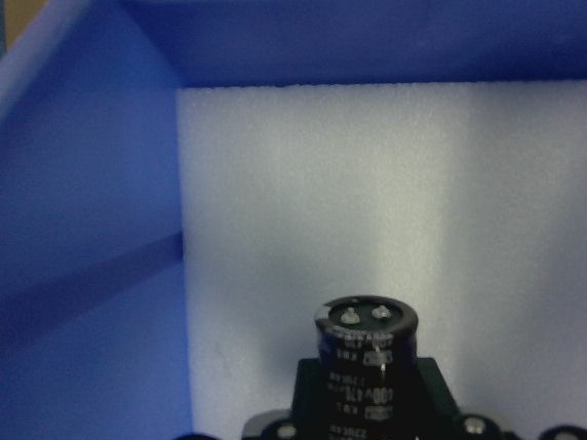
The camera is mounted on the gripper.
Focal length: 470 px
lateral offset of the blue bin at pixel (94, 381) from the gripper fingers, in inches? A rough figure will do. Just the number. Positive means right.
-3
